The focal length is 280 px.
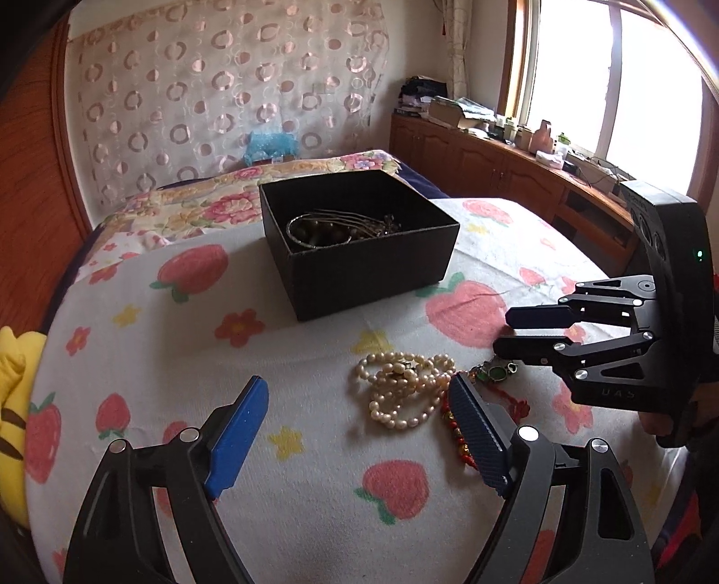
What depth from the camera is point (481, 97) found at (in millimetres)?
1447

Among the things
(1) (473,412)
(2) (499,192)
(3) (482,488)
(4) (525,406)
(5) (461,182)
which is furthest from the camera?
(5) (461,182)

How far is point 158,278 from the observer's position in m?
0.212

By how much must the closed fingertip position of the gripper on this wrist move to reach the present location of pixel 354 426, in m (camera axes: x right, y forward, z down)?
(-0.002, 0.009, 0.030)

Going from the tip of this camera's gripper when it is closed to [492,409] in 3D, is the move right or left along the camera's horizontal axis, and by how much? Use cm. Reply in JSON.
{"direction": "right", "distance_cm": 4.6}

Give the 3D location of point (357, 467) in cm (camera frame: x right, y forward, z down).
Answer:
(-0.1, 12.3, 8.2)

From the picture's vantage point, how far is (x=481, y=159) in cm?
130.8

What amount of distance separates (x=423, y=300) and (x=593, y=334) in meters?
0.181

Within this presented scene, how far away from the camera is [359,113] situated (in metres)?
1.732

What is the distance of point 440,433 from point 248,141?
207.8 centimetres

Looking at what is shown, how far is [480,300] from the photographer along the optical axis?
0.711 ft

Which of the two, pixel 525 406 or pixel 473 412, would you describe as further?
pixel 525 406

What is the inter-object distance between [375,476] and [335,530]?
0.035 m

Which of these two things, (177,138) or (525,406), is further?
(177,138)

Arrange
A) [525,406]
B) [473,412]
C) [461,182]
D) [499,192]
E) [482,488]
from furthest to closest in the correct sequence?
[461,182]
[499,192]
[525,406]
[482,488]
[473,412]

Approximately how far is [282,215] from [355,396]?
0.179 metres

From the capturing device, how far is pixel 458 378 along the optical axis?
0.344ft

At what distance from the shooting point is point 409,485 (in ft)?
0.383

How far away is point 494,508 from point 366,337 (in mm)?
135

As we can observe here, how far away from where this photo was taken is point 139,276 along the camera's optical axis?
213mm

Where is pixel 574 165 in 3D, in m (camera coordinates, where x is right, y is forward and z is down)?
(1.206, 1.044, -0.787)

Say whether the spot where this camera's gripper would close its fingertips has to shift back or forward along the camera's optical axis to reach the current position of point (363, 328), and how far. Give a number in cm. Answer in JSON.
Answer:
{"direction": "forward", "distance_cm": 5.8}

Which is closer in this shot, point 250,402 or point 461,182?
point 250,402

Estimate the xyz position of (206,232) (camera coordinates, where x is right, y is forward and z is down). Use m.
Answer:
(-0.471, 0.737, -0.226)

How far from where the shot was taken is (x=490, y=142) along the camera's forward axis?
121.2cm

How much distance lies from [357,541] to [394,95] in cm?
243.0

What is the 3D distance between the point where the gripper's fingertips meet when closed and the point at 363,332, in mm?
58
